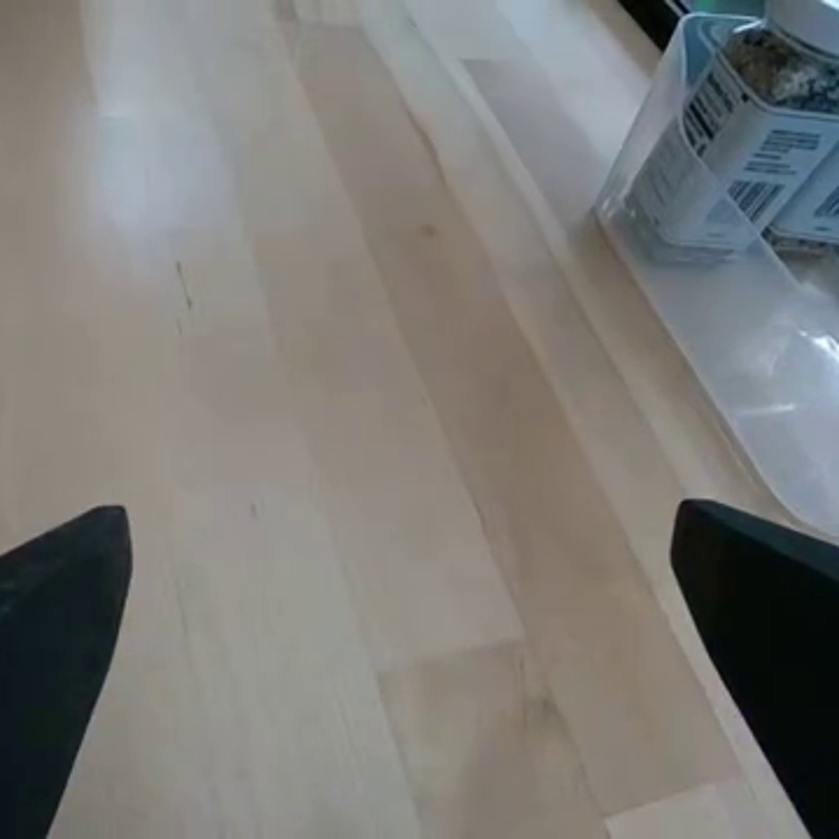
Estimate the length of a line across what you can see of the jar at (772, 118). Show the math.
Real size ≈ 5.4 cm
Edge pixels: (706, 70), (823, 155)
Apparent size = √((823 - 706)² + (155 - 70)²) = 145 px
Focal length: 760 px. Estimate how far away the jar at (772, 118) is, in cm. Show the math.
Distance = focal length · real size / apparent size = 760 · 5.4 / 145 = 28.3 cm
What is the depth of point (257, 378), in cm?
24.6
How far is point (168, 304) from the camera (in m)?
0.257
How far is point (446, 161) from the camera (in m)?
0.338
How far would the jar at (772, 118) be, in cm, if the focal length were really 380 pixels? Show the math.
Distance = focal length · real size / apparent size = 380 · 5.4 / 145 = 14.2 cm
